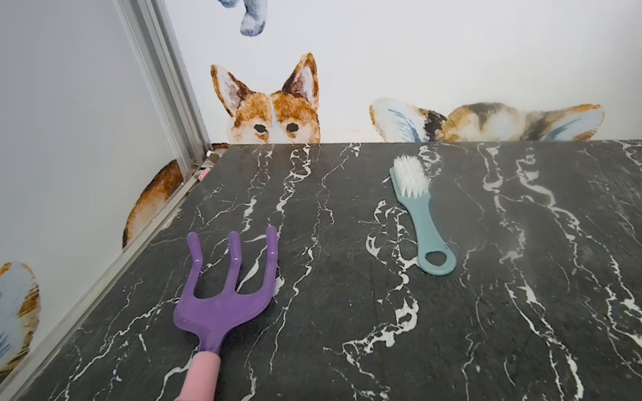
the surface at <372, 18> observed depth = 0.410 metres
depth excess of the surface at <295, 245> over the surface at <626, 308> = 0.100 metres
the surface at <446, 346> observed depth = 0.205 metres
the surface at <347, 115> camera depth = 0.471 metres
